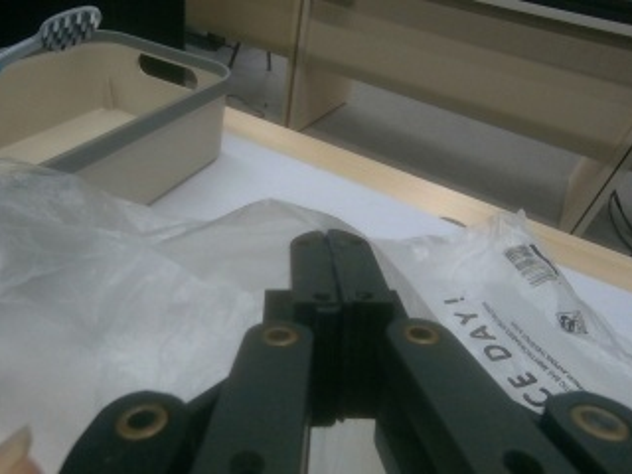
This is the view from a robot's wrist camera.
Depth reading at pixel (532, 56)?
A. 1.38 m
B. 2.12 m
A
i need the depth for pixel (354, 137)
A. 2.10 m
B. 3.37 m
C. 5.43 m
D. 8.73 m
A
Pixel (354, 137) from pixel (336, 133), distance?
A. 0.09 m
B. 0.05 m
A
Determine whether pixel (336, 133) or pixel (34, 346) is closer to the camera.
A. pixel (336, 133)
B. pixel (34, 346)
B
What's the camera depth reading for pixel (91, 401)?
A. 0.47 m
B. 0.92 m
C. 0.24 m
C
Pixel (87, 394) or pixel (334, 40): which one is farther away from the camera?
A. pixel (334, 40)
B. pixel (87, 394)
A
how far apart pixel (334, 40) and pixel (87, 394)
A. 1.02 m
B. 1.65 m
B
